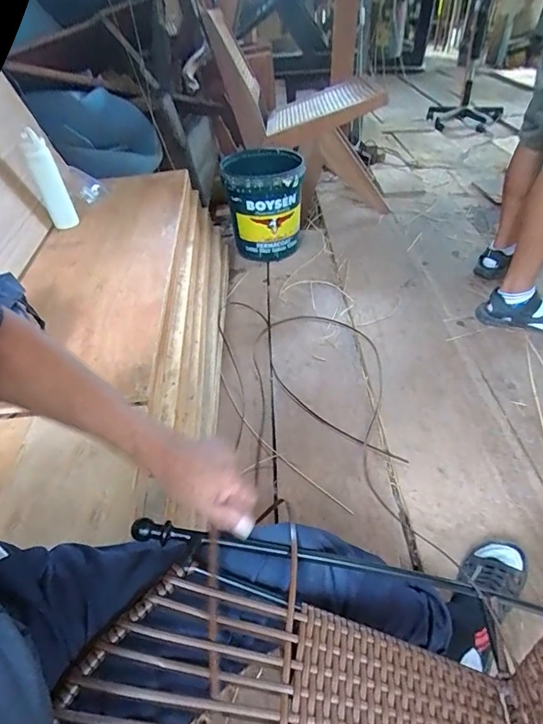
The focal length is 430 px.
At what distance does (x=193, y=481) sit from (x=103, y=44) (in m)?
1.661

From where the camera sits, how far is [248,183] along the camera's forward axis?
1499mm

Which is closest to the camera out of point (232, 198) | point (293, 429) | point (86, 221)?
point (293, 429)

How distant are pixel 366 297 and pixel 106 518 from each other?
45.21 inches

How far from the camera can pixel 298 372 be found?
120.5 cm

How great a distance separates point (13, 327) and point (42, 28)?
169.8cm

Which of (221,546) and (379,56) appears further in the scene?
(379,56)

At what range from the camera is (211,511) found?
0.425m

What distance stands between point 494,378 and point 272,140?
134.5 centimetres

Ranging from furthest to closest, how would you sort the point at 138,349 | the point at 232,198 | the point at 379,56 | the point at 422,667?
the point at 379,56, the point at 232,198, the point at 138,349, the point at 422,667

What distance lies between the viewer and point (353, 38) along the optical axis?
2.079 m

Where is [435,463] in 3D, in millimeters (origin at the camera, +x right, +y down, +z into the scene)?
(376, 235, 943)

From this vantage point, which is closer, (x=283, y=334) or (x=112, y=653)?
(x=112, y=653)

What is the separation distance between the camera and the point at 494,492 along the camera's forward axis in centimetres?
87.7

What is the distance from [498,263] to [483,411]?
727 mm

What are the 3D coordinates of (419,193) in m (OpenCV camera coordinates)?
(0.717, -0.801, 2.129)

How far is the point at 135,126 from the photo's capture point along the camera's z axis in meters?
1.538

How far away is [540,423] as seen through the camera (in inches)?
39.87

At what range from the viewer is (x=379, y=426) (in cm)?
103.9

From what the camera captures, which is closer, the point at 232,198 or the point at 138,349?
the point at 138,349

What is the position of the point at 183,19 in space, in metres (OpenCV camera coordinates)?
(-0.306, -1.187, 1.630)

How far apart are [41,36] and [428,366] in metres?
1.711

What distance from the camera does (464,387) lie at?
3.675 feet
